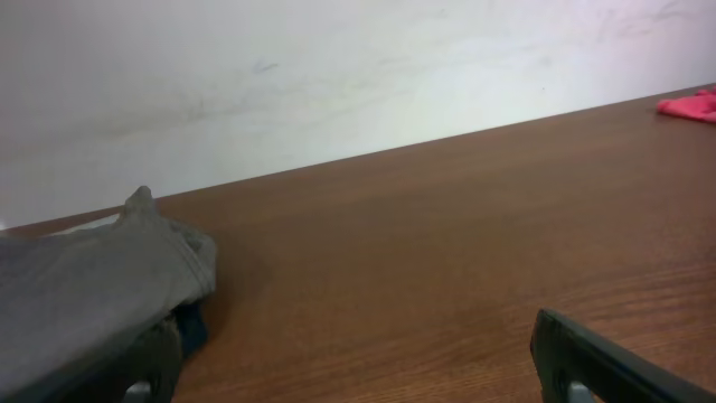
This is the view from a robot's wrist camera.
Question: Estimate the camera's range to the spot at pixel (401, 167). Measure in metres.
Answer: 0.564 metres

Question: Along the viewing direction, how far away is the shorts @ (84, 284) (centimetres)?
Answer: 29.1 centimetres

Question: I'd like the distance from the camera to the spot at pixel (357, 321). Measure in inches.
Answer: 12.5 inches

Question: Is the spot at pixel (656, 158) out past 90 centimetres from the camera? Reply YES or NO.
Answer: NO

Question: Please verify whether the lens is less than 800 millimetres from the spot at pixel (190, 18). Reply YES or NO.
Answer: YES

